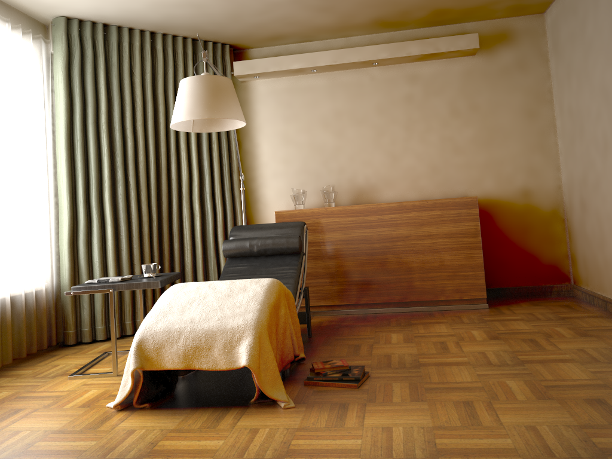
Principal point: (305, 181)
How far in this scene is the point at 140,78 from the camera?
434 centimetres

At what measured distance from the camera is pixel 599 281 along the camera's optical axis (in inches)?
155

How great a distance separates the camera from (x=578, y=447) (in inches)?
68.7

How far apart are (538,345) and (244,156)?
3009 mm

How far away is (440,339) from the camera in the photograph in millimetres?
3330

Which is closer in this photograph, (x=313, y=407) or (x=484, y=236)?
(x=313, y=407)

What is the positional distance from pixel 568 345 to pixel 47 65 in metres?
4.00

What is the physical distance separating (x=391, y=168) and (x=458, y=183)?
605 millimetres

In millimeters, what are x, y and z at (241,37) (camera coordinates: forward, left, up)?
(4749, 583, 1296)

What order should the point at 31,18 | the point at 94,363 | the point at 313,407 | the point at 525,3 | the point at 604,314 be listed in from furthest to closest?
the point at 525,3 > the point at 31,18 > the point at 604,314 > the point at 94,363 > the point at 313,407

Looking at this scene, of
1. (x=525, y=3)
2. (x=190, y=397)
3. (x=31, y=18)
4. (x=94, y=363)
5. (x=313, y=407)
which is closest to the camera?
(x=313, y=407)

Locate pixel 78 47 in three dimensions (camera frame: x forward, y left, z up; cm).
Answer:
(405, 175, 103)

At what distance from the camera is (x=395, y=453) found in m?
1.80

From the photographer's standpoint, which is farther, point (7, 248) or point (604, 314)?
point (604, 314)

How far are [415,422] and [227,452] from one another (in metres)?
0.72

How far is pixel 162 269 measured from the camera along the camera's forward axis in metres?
4.39

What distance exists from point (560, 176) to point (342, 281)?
211 centimetres

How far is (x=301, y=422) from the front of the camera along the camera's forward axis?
2.13 metres

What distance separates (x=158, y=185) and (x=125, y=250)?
62cm

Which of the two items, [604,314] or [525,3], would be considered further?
[525,3]

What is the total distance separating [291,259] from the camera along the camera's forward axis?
373cm

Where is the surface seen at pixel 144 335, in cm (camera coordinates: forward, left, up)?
(243, 74, -71)

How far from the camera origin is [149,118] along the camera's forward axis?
14.3 feet
